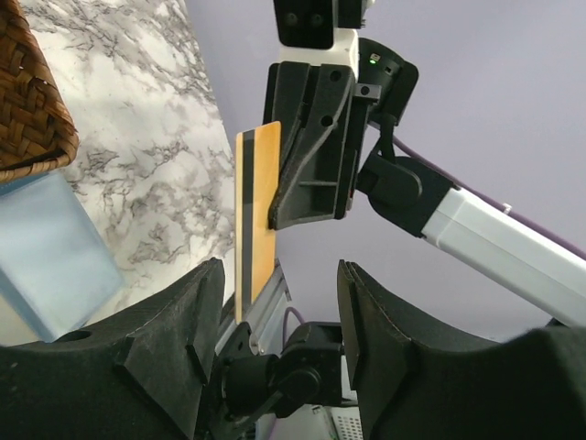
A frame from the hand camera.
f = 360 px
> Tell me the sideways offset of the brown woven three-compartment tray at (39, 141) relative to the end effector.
left by 13.0cm
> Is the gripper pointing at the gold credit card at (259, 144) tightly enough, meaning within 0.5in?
no
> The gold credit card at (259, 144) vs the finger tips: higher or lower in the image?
higher
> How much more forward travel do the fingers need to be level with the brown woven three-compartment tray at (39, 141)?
7.4cm
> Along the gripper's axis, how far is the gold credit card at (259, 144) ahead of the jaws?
4.9cm
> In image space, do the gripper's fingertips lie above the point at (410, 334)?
yes
